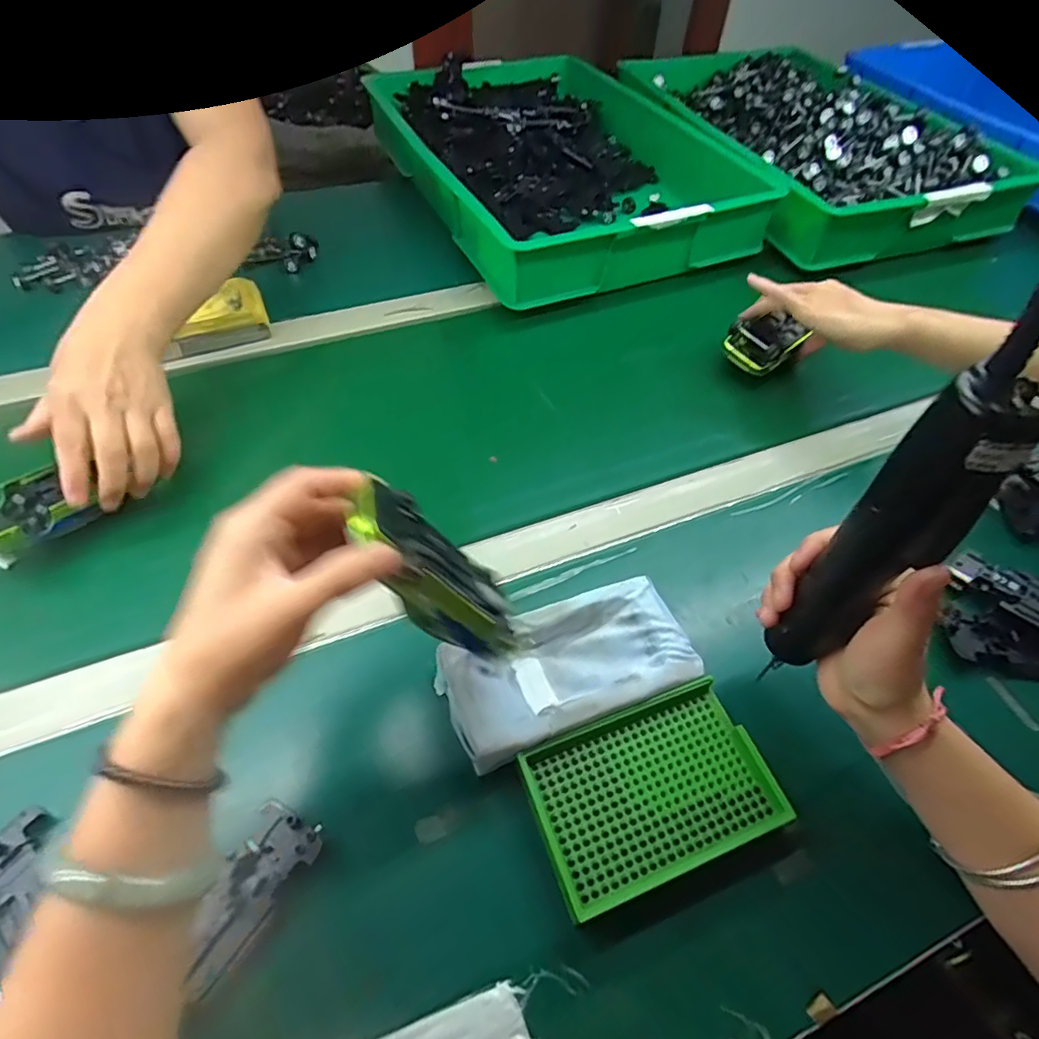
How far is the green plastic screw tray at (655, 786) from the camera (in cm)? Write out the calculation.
Endpoints: (545, 842), (753, 742)
Physical span ≈ 13.7 cm
Apparent span = √((753 - 545)² + (842 - 742)²) = 231 px
Focal length ≈ 580 px
Distance from the camera = focal length × physical span / apparent span = 580 × 13.7 / 231 = 34.4 cm
